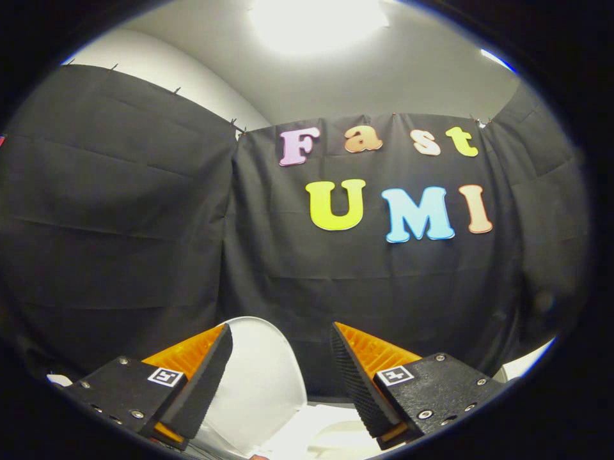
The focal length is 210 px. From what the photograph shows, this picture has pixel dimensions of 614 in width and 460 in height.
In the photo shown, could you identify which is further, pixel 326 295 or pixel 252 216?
pixel 252 216

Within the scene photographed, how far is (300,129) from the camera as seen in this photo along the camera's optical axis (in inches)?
51.78

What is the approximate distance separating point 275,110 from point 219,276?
8.496 feet

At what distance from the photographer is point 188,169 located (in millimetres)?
956

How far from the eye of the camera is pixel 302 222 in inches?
43.48

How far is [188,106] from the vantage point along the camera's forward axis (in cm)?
96.0

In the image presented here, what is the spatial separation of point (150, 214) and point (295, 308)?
86.5cm

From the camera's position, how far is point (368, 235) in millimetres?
998

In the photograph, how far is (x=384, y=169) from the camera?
107.3 cm

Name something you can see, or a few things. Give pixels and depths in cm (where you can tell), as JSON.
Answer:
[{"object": "black cloth wall", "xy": [126, 223], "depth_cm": 62.1}, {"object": "raised white toilet lid", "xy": [258, 377]}, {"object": "bright ceiling light", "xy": [312, 19]}]

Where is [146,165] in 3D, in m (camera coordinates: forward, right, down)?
(0.726, -0.736, -0.365)

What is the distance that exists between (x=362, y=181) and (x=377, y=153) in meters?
0.245

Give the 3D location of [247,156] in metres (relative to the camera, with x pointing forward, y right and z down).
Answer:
(1.293, -0.390, -0.571)

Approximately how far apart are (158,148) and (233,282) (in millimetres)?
914

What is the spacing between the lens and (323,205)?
3.642 feet

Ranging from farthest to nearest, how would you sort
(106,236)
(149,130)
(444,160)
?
1. (444,160)
2. (149,130)
3. (106,236)

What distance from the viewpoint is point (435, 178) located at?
37.91 inches

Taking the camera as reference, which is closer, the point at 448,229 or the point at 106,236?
the point at 106,236
